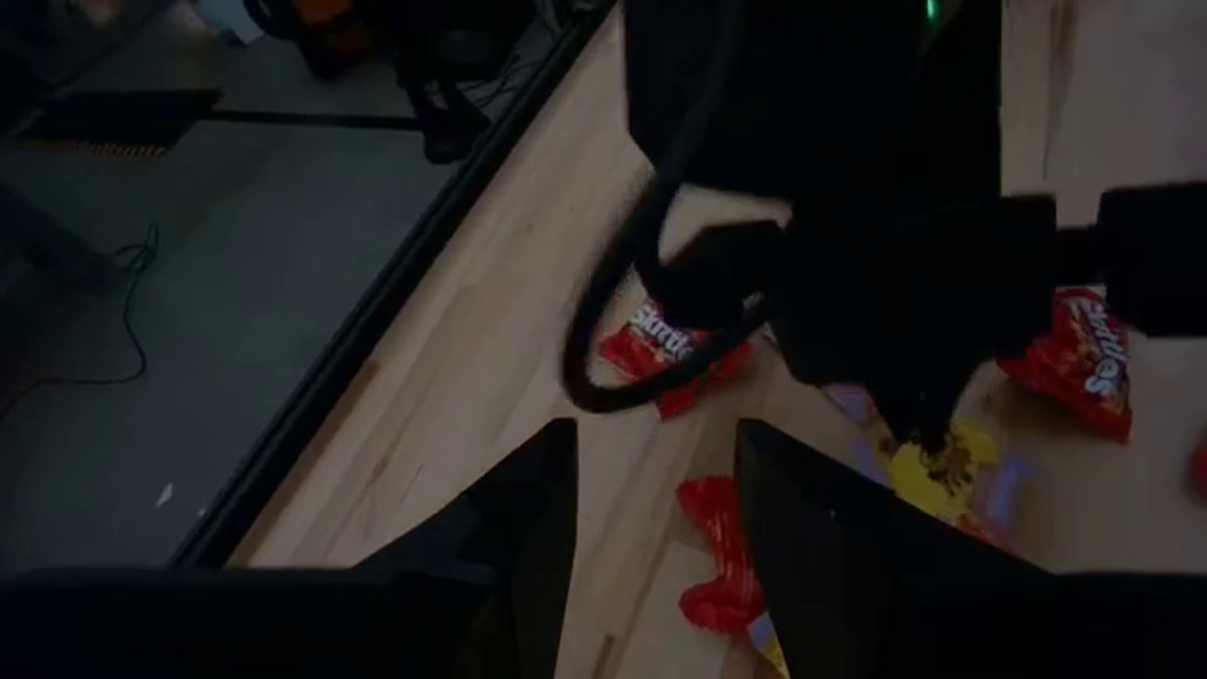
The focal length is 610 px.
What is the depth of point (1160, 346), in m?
0.286
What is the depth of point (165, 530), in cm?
152.5
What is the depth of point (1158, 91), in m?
0.370
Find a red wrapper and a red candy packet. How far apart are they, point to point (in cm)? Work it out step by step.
Red wrapper: pixel (723, 604), depth ≈ 25.8 cm
Red candy packet: pixel (1070, 366), depth ≈ 27.1 cm
Difference in the image plane ≈ 18.7 cm
Depth difference = 27.1 - 25.8 = 1.3 cm
Distance = √(difference in the image plane² + depth difference²) = √(18.7² + 1.3²) = 18.7 cm
